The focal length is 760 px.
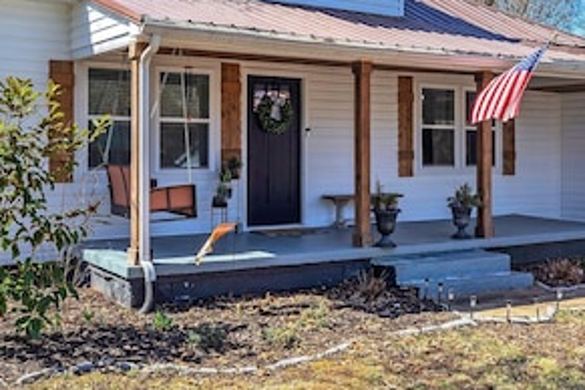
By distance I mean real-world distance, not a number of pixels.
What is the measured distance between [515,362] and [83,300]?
423cm

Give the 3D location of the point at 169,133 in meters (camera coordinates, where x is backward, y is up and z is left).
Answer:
(-9.28, 0.75, 1.46)

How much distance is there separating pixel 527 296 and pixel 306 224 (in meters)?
3.23

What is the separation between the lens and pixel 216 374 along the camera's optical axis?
5.42m

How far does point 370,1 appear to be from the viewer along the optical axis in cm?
1071

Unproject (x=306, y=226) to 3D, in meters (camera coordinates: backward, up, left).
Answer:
(-10.21, -0.41, -0.21)

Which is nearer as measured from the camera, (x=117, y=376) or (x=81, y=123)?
(x=117, y=376)

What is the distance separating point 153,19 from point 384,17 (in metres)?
4.83

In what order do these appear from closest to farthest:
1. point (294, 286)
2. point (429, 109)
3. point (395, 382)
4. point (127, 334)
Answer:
point (395, 382), point (127, 334), point (294, 286), point (429, 109)

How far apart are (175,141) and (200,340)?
12.0 ft

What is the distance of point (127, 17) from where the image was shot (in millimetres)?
6970

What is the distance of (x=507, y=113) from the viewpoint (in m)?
7.37

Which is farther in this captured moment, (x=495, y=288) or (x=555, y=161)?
(x=555, y=161)

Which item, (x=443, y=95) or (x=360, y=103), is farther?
(x=443, y=95)

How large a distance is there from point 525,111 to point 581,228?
2.37 meters

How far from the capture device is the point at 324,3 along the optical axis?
10.3m

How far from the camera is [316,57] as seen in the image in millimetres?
8145

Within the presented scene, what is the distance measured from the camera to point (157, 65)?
8.97 metres

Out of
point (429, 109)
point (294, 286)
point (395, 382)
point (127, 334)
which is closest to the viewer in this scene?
point (395, 382)

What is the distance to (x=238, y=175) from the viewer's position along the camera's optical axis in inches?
379

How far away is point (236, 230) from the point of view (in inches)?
382

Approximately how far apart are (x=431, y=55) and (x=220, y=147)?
2877mm

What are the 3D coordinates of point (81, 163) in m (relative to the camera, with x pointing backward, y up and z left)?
(-8.80, 0.37, 2.36)
